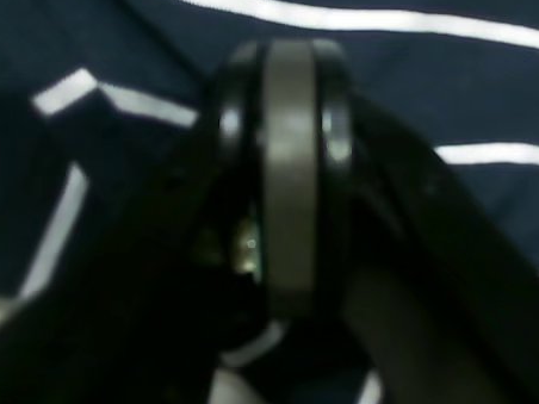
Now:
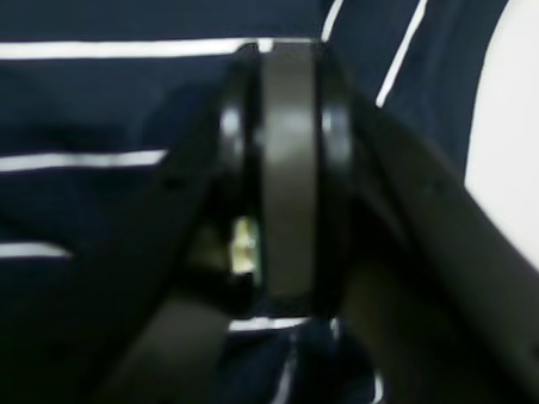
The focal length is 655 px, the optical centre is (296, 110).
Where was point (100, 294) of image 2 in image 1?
on the gripper
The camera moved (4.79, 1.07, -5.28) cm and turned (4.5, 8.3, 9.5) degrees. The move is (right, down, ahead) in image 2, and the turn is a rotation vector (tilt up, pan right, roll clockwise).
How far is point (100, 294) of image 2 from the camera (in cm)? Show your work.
Same point in image 1: it moves with the camera, so can't triangulate
Depth ~ 6.5 cm
